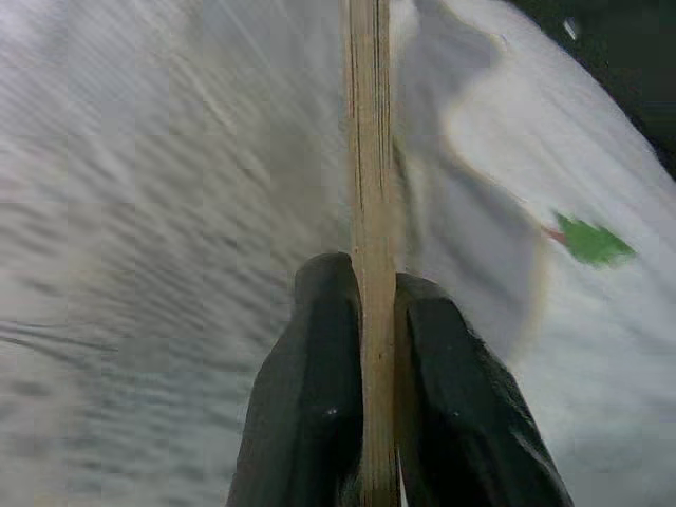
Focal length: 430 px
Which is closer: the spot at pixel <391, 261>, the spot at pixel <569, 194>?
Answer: spot at pixel <391, 261>
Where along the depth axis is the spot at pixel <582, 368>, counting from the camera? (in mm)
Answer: 235
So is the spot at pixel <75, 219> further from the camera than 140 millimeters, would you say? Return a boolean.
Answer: True
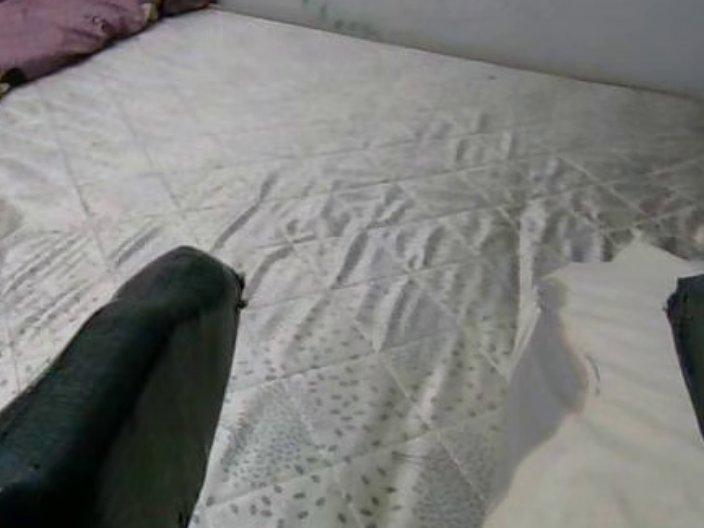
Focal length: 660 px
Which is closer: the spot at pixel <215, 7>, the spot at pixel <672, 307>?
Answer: spot at pixel <672, 307>
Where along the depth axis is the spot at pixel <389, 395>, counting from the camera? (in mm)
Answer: 586
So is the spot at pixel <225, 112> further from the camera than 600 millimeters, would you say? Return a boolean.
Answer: True
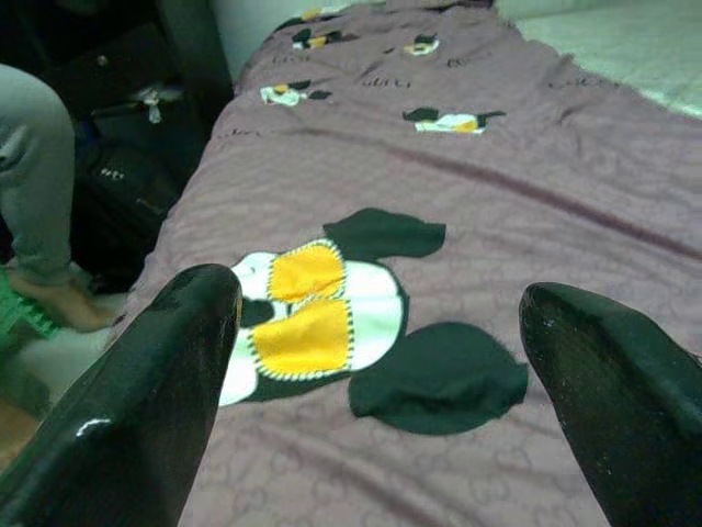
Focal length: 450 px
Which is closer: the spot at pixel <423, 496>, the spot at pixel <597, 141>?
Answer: spot at pixel <423, 496>
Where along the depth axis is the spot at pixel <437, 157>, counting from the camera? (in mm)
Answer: 499
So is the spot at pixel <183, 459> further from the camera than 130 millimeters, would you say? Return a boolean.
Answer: False
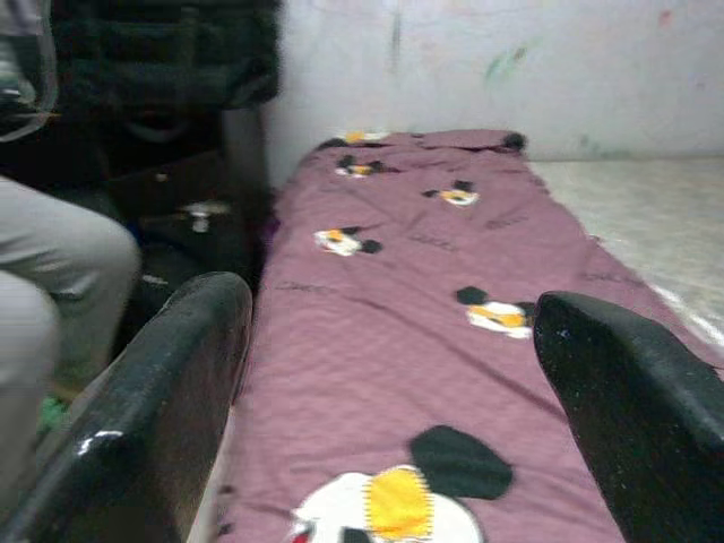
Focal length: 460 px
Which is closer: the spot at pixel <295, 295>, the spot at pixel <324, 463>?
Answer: spot at pixel <324, 463>
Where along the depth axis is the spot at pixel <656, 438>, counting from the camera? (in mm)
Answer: 62
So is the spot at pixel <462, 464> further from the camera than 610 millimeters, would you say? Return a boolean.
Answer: False
